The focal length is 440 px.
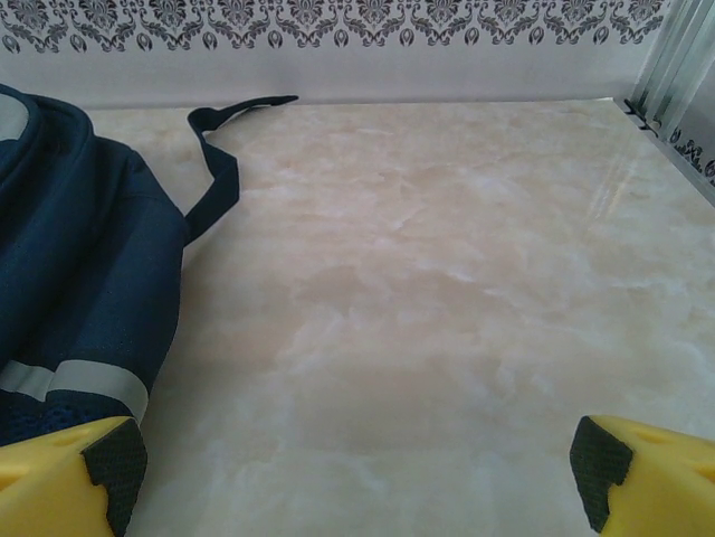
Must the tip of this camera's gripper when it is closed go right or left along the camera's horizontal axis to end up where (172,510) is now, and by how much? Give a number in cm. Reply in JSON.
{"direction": "left", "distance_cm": 7.1}

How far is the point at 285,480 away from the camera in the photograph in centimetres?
17.2

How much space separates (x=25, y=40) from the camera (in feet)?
1.280

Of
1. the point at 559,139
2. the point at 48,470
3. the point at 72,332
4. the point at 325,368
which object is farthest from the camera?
the point at 559,139

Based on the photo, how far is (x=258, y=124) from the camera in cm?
37.2

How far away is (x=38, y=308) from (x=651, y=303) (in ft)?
0.937

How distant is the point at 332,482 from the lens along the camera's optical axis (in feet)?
0.563

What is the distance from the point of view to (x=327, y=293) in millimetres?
240

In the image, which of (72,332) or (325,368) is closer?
(72,332)

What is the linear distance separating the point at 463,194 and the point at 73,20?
14.57 inches

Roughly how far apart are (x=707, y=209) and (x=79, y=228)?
36.6cm

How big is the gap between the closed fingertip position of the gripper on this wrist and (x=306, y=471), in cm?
9.4

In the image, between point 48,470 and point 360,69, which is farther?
point 360,69

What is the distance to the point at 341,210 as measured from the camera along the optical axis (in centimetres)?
29.0

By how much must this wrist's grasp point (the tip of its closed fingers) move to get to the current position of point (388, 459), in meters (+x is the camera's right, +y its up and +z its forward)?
(0.012, -0.040, 0.084)

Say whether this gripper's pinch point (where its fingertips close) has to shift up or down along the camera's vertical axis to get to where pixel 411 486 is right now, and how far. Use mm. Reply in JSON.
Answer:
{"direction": "down", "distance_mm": 48}

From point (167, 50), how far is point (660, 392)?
0.453 m

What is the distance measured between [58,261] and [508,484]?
196 mm

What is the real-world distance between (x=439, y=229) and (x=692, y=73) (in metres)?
0.317

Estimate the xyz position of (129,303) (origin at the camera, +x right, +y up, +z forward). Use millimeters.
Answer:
(-87, -12, 166)

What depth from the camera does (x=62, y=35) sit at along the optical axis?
0.388 metres

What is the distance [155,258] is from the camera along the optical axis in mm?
184

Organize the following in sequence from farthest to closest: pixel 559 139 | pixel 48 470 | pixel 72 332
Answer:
pixel 559 139
pixel 72 332
pixel 48 470

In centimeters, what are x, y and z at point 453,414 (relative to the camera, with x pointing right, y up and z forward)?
(4.1, -6.1, 19.1)

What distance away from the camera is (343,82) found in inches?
16.67

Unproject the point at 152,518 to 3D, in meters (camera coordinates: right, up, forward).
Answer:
(-0.077, -0.092, 0.163)
